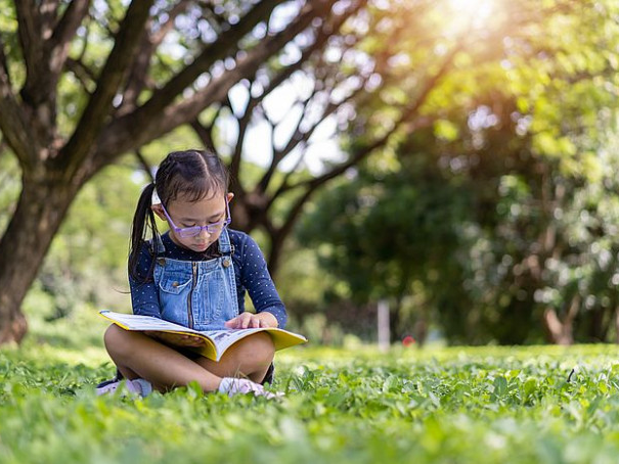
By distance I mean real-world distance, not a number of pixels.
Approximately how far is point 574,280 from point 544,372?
1359 centimetres

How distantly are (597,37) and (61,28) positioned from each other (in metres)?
6.63

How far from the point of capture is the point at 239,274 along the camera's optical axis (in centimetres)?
406

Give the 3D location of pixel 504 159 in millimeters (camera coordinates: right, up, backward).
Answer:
(4419, 1631, -19228)

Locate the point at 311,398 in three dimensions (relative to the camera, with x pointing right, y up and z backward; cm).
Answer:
(1, -56, -285)

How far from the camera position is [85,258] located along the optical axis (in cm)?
2809

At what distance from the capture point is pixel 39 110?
26.9ft

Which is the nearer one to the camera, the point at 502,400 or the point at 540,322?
the point at 502,400

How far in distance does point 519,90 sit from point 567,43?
1.08m

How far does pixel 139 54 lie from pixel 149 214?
22.5ft

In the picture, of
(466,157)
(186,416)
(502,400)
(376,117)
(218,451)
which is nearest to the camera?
(218,451)

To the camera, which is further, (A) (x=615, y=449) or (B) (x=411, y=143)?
(B) (x=411, y=143)

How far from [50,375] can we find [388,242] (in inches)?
676

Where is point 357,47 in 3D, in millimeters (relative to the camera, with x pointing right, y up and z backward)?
(812, 3121, -14344)

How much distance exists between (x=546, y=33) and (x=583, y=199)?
7.15 m

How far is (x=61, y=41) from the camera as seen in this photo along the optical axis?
8244 mm

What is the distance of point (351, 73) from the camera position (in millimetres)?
14312

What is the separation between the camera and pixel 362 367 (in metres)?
5.93

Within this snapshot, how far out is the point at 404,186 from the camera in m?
20.2

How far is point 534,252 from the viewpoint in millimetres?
18796

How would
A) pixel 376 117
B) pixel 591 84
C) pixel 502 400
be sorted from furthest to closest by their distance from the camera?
pixel 376 117
pixel 591 84
pixel 502 400

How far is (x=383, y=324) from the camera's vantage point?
4225cm
